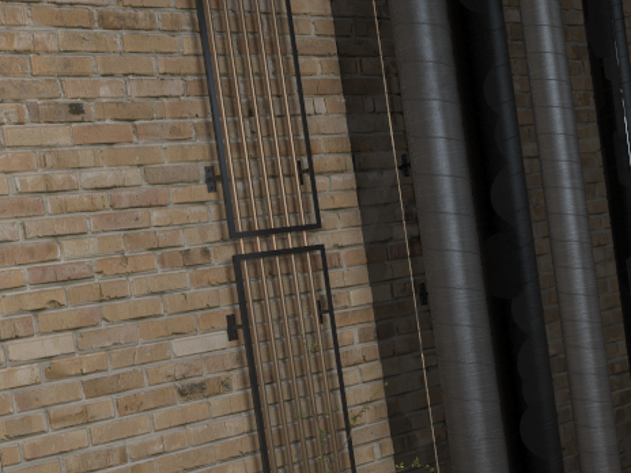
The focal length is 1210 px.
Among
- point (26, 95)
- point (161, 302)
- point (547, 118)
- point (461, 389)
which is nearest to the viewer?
point (26, 95)

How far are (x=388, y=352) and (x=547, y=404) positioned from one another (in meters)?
1.12

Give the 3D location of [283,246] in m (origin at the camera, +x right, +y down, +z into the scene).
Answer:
(-0.09, 0.03, 3.25)

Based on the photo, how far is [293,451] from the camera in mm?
3186

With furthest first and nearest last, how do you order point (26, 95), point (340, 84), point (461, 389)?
point (461, 389) > point (340, 84) > point (26, 95)

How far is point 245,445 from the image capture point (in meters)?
3.08

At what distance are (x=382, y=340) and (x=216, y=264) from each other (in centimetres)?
63

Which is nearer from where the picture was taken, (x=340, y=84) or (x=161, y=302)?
(x=161, y=302)

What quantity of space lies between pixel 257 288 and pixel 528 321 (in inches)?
60.6

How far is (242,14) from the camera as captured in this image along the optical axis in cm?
325

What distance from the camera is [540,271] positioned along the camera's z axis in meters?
4.34

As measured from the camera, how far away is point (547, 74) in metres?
3.98

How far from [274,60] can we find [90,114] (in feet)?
2.06

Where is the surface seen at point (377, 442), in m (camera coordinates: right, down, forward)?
(0.18, 0.58, 3.40)

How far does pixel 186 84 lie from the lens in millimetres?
3092

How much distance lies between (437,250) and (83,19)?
72.0 inches

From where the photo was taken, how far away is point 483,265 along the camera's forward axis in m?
4.53

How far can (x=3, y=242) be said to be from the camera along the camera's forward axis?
8.79 feet

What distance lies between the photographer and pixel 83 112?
2871 mm

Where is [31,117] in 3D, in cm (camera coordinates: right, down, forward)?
(-65, -27, 277)

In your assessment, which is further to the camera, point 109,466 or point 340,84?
point 340,84

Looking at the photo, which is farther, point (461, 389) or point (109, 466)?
point (461, 389)

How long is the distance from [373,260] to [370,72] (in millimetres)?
547
